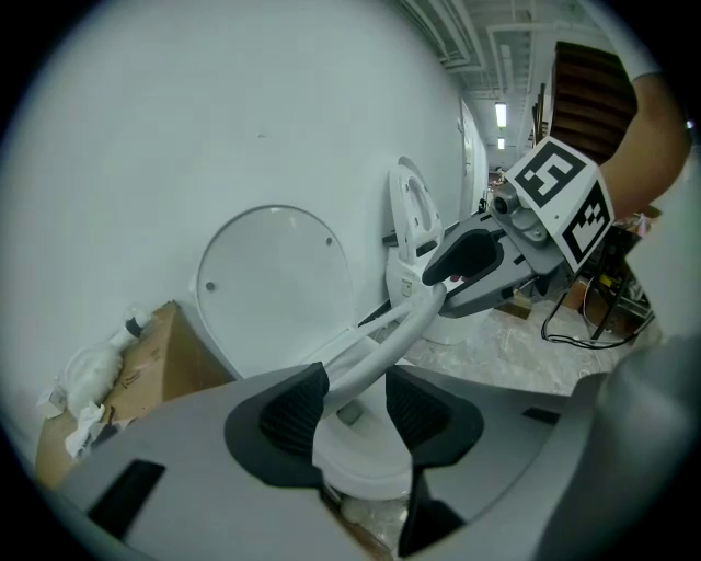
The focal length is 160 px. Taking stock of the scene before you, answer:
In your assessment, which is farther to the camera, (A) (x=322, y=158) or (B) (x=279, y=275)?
(A) (x=322, y=158)

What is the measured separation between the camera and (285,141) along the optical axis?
1.405 ft

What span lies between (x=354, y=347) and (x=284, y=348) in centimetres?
20.4

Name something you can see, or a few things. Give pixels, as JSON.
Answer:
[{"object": "seat ring", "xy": [371, 350]}]

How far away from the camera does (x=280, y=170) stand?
0.454 metres

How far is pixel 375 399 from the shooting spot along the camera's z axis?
0.496 m

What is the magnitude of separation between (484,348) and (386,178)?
117.6cm

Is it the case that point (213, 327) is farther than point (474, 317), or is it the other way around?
point (474, 317)

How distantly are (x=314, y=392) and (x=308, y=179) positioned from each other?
64.2 cm

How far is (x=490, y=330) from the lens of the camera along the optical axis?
3.057 feet

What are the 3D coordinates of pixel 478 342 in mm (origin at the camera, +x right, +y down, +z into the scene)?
(789, 384, 873)

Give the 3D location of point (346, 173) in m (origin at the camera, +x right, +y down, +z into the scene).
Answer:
(-0.030, -0.469, 0.640)

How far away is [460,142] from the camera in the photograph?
1776mm

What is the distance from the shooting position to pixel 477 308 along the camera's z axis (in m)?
0.129

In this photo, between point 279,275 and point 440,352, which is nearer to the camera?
point 279,275

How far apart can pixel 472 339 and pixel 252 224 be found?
1234 millimetres

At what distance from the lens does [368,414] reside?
48.1 centimetres

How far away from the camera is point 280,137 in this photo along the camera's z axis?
1.354ft
